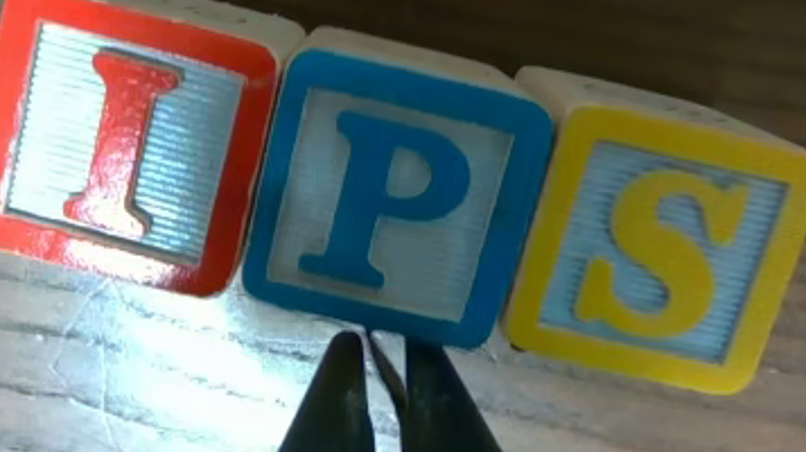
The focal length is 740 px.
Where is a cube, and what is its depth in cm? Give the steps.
Pixel: (678, 197)
Endpoints: (538, 208), (790, 271)
Apparent size = √((790 - 538)² + (271 - 208)²) = 260 px
Real size ≈ 3.0 cm
Distance = focal length · real size / apparent size = 740 · 3.0 / 260 = 8.5 cm
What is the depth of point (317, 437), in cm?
6.8
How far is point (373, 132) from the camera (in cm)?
7.9
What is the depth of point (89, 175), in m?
0.080
